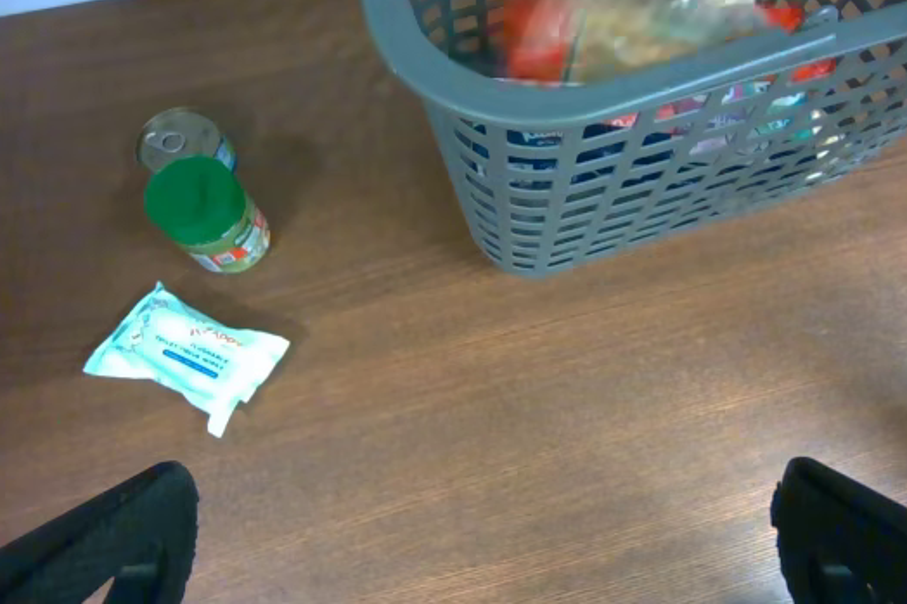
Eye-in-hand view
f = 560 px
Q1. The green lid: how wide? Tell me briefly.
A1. Around 6.4 cm across.

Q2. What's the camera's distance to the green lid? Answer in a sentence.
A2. That's 41.8 cm.

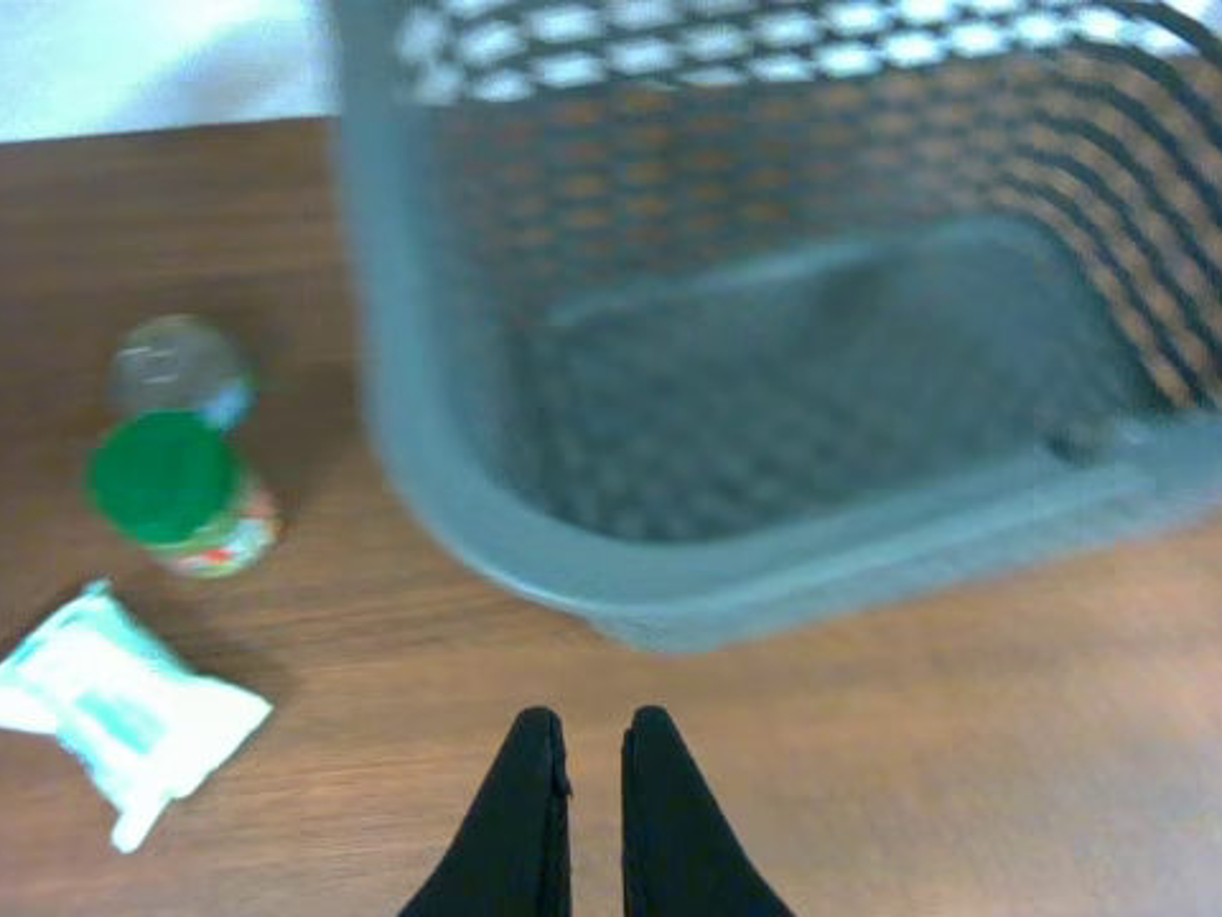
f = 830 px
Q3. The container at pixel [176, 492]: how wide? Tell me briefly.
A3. Around 6.2 cm across.

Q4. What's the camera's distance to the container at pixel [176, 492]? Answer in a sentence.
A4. That's 40.7 cm.

